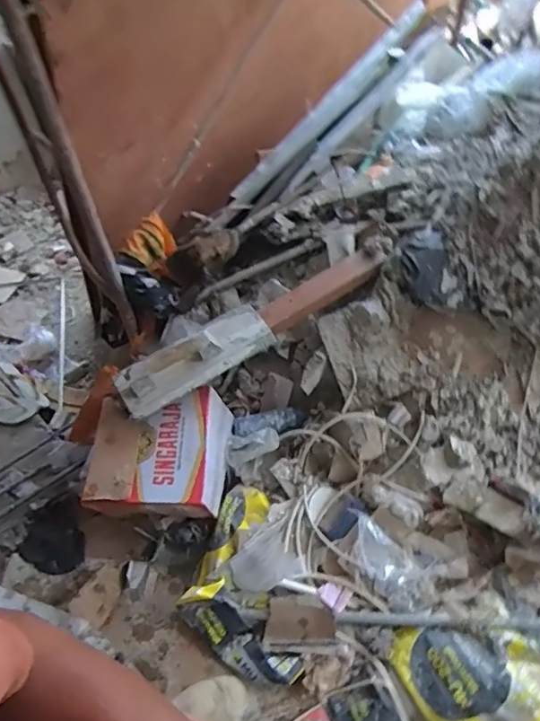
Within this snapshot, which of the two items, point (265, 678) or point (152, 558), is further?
point (152, 558)

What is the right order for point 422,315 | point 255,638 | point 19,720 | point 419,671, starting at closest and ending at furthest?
point 19,720 < point 419,671 < point 255,638 < point 422,315

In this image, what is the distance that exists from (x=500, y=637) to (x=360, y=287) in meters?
0.945

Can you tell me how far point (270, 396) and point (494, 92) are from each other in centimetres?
105.8

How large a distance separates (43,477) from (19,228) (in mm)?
1501

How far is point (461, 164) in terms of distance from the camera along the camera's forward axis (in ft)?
4.922

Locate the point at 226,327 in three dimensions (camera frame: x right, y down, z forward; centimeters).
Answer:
(-10.6, -7.2, 135.6)

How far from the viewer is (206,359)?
130.7cm

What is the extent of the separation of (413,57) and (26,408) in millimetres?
1594

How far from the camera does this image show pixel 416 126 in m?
1.764

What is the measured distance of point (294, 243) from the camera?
1.615m

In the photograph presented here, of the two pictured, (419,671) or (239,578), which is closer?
(419,671)

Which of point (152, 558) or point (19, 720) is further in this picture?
point (152, 558)

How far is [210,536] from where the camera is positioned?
4.347 feet

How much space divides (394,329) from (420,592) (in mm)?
685

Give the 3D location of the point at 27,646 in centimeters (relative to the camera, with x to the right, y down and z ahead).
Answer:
(-16.6, 19.8, 34.6)

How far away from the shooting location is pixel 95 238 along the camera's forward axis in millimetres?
1497

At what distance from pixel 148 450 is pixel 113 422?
0.382 ft

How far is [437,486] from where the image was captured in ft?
4.151

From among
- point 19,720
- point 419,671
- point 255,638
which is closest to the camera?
point 19,720

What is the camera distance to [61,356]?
6.694 feet

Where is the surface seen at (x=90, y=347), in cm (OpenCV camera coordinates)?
(-67.7, -3.1, 207.2)

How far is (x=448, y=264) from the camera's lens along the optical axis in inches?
51.87
